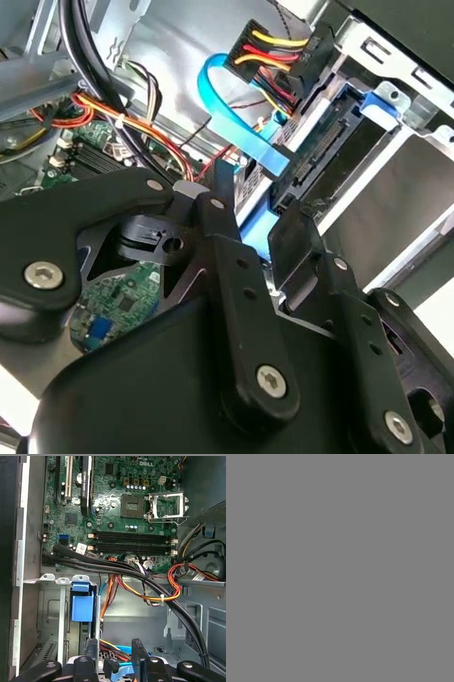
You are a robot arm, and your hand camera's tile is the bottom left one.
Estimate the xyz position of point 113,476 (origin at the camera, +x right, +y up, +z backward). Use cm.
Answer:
(0.0, 17.1, -34.4)

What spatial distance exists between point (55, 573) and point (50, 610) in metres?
0.069

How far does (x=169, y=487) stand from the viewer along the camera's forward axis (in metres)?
0.353

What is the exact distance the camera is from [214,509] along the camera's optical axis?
0.895ft

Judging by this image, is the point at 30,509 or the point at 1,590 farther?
the point at 30,509

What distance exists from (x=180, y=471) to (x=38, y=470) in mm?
257

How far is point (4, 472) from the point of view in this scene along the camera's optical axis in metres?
0.169

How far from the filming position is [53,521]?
1.065 ft

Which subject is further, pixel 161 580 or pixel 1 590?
pixel 161 580

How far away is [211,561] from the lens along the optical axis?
371mm

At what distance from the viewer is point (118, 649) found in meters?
0.235

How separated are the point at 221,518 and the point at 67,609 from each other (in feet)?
0.944

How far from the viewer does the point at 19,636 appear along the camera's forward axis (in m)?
0.175

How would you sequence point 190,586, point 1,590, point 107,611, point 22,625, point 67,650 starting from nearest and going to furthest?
point 1,590, point 67,650, point 22,625, point 190,586, point 107,611

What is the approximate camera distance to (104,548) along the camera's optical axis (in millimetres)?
330

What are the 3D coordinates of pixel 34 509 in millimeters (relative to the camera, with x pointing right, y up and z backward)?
(-119, 90, -275)

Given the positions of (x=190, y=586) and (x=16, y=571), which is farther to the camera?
(x=190, y=586)

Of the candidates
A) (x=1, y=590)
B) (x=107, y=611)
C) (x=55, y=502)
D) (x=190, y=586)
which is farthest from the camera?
(x=107, y=611)

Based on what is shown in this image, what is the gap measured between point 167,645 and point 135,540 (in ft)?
0.695

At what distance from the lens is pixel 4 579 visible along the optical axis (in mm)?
166

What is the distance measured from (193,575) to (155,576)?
7.4cm

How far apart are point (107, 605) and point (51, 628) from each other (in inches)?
5.03

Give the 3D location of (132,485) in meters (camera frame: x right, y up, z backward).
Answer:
(0.035, 0.152, -0.340)
